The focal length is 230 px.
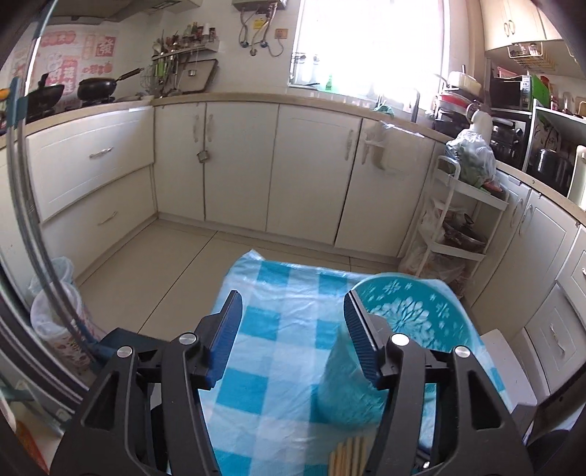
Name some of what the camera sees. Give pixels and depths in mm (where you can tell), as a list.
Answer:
- white shelf cart [457, 227]: 834 mm
- bin [55, 304]

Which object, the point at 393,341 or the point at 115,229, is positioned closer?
the point at 393,341

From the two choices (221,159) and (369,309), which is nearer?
(369,309)

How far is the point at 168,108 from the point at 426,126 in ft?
5.25

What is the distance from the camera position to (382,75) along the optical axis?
1.13 m

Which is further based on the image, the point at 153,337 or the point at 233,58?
the point at 233,58

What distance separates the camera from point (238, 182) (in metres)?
1.09

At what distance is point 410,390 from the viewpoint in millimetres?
49

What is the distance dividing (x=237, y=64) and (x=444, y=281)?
182.7cm

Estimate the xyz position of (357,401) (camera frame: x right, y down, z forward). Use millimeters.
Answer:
(52, 129, 138)

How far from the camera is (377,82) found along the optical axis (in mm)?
1173

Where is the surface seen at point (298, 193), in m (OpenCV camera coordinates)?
(0.033, -0.216, 1.072)

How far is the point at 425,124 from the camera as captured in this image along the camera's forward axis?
1204 millimetres

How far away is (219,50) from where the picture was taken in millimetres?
1129

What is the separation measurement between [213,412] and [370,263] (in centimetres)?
115.5

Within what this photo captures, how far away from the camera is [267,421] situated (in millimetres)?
192

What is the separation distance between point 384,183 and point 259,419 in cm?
101.0

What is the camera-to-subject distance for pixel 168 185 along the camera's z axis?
45.41 inches
